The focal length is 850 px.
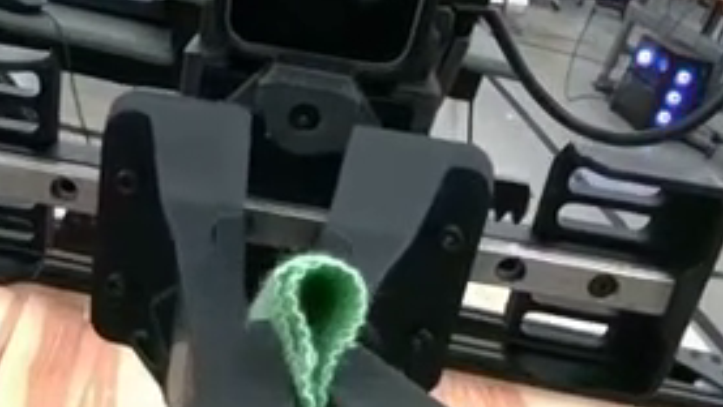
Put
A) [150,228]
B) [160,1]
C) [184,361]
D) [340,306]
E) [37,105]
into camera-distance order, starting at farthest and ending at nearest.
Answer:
1. [160,1]
2. [37,105]
3. [150,228]
4. [184,361]
5. [340,306]

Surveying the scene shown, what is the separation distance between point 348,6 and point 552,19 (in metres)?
6.49

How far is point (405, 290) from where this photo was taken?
0.577 ft

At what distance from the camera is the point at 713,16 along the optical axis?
221.52 inches

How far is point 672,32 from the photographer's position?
550.5 centimetres

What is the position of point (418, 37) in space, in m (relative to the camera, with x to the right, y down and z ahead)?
(0.013, -0.039, 0.205)

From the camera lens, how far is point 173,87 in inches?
41.34

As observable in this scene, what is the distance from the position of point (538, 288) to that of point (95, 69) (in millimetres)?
916

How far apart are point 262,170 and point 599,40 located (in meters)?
6.29

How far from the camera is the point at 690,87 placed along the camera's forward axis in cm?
507.9

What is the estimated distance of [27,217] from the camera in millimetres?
203

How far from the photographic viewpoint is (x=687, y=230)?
205 mm

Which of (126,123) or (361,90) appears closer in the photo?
(126,123)

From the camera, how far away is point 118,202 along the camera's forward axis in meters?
0.17

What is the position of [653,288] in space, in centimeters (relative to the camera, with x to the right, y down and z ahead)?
(6.5, 1.9, 20.5)

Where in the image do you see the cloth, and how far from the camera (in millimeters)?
[309, 327], 99 millimeters

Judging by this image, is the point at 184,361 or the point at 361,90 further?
the point at 361,90

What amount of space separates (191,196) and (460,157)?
0.06 metres
